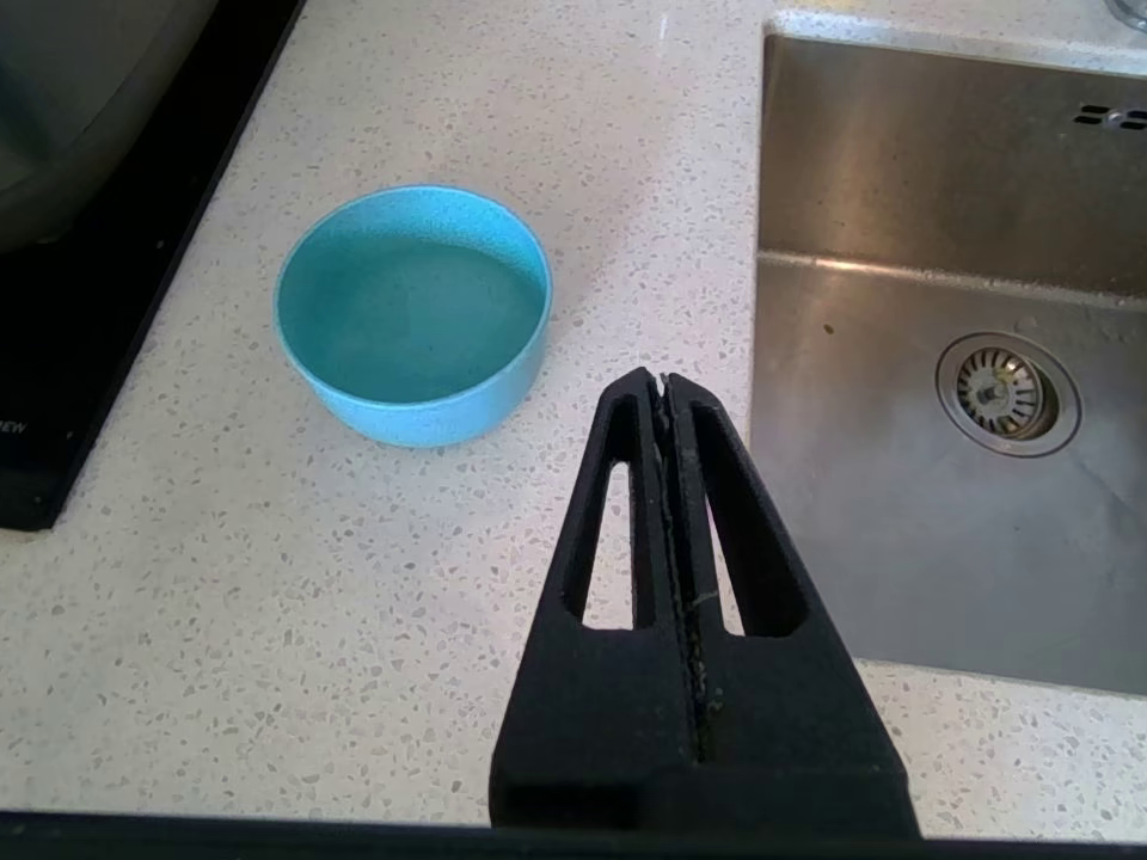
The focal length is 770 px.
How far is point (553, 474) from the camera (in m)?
0.357
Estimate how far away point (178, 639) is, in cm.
32.0
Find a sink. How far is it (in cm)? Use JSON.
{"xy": [1013, 381], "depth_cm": 50.7}
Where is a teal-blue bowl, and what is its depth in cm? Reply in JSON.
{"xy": [411, 311], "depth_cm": 37.8}
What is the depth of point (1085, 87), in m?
0.422
